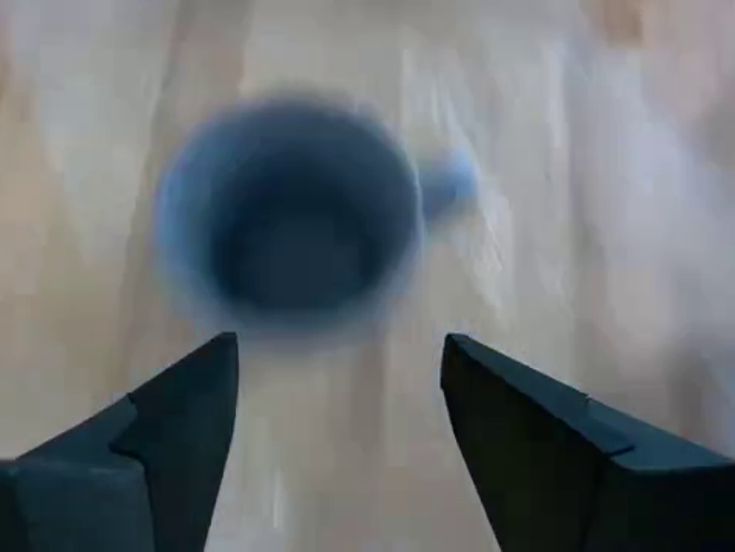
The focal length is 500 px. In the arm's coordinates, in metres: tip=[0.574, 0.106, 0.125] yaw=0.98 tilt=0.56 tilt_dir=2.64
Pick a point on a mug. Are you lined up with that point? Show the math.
Mug: pixel (287, 216)
Spot straight below the gripper: (348, 370)
Error right in the image ≈ -0.029 m
Error up in the image ≈ 0.073 m
Image right, in the arm's axes = (cos(yaw), sin(yaw)) = (cos(0.98), sin(0.98)) = (0.557, 0.830)
Image up, in the arm's axes = (-sin(yaw), cos(yaw)) = (-0.830, 0.557)
Move = error right * image right + error up * image up = -0.029 * (0.557, 0.830) + 0.073 * (-0.830, 0.557) = (-0.077, 0.017) m
New position = tip + move = (0.574, 0.106) + (-0.077, 0.017) = (0.497, 0.123) m
Length of the move = sqrt((-0.077)^2 + 0.017^2) = 0.079 m
Lined up (within 0.02 m)? 0.079 >= 0.02, so no
